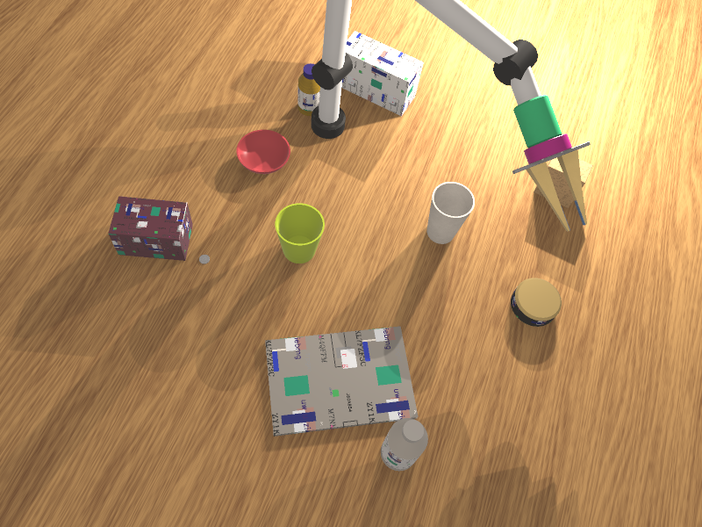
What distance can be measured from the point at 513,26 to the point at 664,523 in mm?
1109

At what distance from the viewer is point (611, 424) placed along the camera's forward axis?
1092 mm

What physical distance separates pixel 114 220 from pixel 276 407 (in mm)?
425

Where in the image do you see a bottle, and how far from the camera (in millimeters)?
(404,443), 927 millimeters

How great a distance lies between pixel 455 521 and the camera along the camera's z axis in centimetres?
99.8

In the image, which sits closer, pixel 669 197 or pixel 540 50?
pixel 669 197

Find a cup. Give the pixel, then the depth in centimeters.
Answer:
(299, 231), 120.2 centimeters

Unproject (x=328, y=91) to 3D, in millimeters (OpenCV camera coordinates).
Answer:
(-43, -326, 1228)

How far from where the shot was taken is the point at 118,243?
44.46 inches

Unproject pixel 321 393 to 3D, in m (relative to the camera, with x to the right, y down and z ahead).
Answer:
(-0.049, 0.214, 1.067)

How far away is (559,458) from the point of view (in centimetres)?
105.8

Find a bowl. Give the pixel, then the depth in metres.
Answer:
(263, 151), 1.298 metres

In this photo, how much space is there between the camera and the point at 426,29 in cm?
150.9

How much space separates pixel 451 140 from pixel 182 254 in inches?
23.77

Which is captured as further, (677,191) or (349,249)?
(677,191)

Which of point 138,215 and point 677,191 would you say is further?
point 677,191

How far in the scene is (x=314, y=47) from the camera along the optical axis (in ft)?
4.762

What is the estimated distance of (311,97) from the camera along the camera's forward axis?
4.287 feet

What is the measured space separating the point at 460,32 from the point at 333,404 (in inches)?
25.14

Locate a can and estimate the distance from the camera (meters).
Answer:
(535, 302), 1.151 meters

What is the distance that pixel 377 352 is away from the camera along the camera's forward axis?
1.109m
